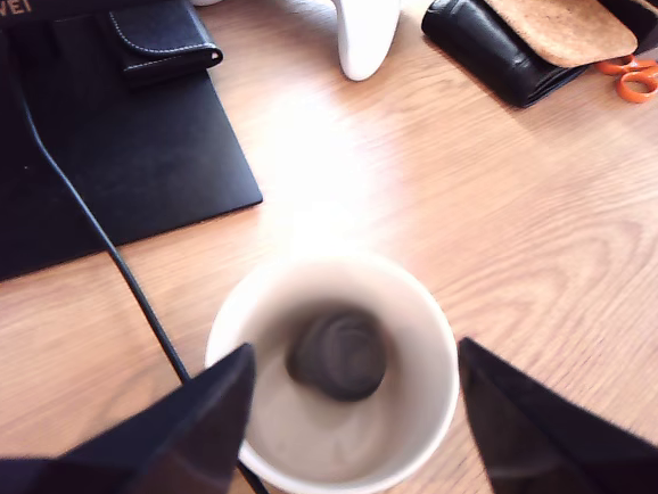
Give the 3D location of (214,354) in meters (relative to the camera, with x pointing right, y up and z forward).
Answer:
(-0.037, -0.035, 0.167)

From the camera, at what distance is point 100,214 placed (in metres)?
0.28

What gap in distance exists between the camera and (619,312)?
0.28m

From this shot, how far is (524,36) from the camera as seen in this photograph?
328 mm

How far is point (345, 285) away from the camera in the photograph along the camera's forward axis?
203 mm

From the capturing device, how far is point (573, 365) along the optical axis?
263 mm

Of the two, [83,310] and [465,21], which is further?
[465,21]

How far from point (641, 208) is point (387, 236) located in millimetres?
162

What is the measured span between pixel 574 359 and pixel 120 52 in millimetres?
311

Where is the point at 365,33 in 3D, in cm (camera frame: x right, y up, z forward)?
(2.4, 13.7, 32.8)

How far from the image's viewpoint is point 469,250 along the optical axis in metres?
0.29

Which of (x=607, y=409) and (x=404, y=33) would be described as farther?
(x=404, y=33)

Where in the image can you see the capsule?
[337,355]

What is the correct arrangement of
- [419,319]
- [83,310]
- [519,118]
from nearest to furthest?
1. [419,319]
2. [83,310]
3. [519,118]

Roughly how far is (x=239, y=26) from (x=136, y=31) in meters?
0.08

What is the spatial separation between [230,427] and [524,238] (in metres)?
0.23

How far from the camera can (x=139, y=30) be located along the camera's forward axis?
31.8 centimetres

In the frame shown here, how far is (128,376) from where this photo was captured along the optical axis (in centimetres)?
24.0
